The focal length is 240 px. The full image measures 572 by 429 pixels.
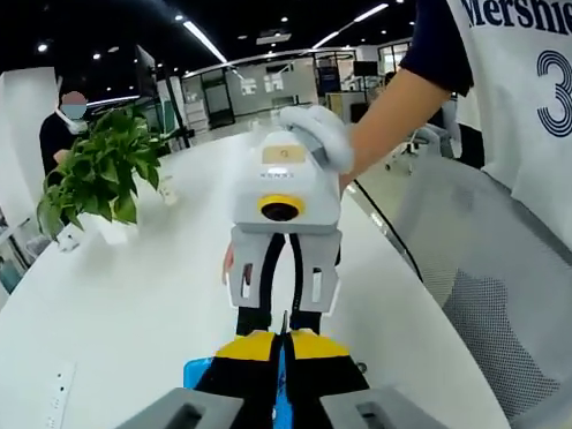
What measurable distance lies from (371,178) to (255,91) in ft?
13.871

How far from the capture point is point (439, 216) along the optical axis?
13.07 inches

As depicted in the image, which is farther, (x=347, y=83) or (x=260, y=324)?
(x=347, y=83)

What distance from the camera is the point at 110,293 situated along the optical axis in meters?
0.387

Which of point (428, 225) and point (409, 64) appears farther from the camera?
point (428, 225)

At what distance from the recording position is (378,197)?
2212 millimetres

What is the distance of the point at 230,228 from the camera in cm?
53.4

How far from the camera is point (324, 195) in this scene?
0.146 metres

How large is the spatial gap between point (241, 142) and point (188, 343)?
1.287 metres

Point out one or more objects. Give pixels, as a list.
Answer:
- tweezers (281,331)

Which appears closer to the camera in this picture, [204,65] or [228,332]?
[228,332]

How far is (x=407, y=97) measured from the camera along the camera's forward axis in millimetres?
246

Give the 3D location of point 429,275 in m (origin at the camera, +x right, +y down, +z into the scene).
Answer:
(0.230, 0.094, 0.332)

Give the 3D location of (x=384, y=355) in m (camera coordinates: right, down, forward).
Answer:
(0.115, 0.161, 0.230)

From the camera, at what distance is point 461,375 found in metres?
0.173

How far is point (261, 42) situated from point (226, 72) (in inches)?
44.88

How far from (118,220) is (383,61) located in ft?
22.667

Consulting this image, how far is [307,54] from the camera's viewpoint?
17.023 feet
